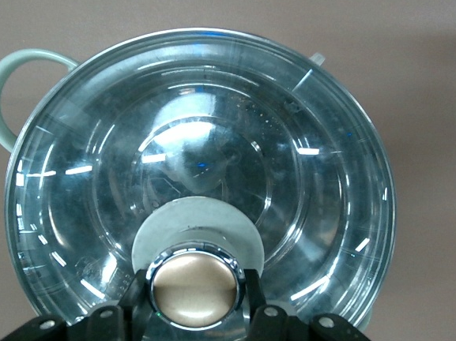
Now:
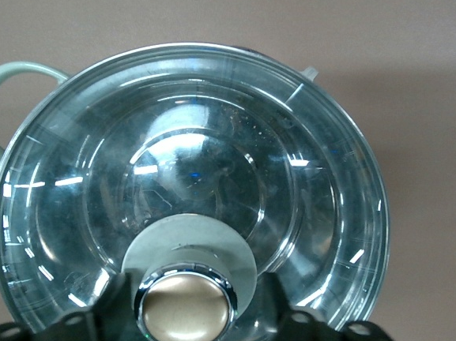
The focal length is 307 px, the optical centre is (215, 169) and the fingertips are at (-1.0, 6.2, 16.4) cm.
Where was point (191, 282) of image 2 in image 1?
[200, 261]
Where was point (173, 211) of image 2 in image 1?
[182, 196]
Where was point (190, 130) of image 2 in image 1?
[197, 118]
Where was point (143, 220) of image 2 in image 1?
[151, 209]
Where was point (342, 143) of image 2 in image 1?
[349, 128]
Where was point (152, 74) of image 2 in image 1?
[160, 60]
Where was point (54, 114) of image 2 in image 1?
[62, 103]
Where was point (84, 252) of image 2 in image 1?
[94, 238]
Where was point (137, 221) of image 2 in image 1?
[145, 209]
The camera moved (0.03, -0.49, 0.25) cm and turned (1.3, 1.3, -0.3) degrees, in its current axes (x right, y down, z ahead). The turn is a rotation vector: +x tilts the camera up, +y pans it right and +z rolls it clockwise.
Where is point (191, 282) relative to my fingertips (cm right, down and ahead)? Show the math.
Match in image 1: (200, 261)
Lens distortion: small
With the camera's turn undone = (200, 261) rotated by (-1.3, -1.3, 0.3) degrees = (192, 269)
Parallax in y = 269 - 282 = -13 px
Pixels from centre = 269 - 169 = 100 px
Depth = (focal length * move down - pixels from centre * move ahead) / parallax = (307 * (-0.49) - 100 * 0.25) / (-13) = (-150.43 - 25) / (-13) = -175.43 / (-13) = 13.5 cm
Right of the camera = (x - centre x) * depth / focal length = (191 - 215) * 13.5 / 307 = -1.1 cm
Down from the camera = (y - centre y) * depth / focal length = (282 - 169) * 13.5 / 307 = 5.0 cm
From the fingertips = (right, down, depth) - fingertips = (-1.1, 5.0, 13.5) - (-1.0, 6.2, 16.4) = (-0.1, -1.2, -2.9) cm
Between the fingers? maybe
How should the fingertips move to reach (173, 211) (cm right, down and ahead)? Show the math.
Match in image 1: (182, 196)
Lens distortion: small
With the camera's turn undone = (182, 196) rotated by (-1.3, -1.3, 0.3) degrees = (175, 203)
Parallax in y = 203 - 211 = -8 px, too small to triangulate
Depth: about 21.8 cm
Right of the camera = (x - centre x) * depth / focal length = (173 - 215) * 21.8 / 307 = -3.0 cm
Down from the camera = (y - centre y) * depth / focal length = (211 - 169) * 21.8 / 307 = 3.0 cm
From the fingertips = (right, down, depth) - fingertips = (-3.0, 3.0, 21.8) - (-1.0, 6.2, 16.4) = (-2.0, -3.2, 5.4) cm
Between the fingers? no
